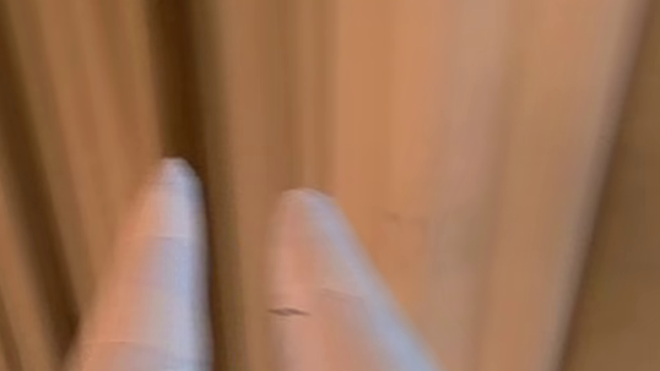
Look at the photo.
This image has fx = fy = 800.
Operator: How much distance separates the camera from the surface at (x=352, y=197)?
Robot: 503 mm.
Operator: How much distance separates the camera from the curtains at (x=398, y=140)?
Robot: 472 mm.
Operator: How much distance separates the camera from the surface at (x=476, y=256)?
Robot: 498 mm.
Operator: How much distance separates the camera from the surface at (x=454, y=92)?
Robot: 445 mm.
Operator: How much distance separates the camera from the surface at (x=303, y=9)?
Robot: 488 mm.
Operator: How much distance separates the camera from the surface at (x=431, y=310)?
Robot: 512 mm.
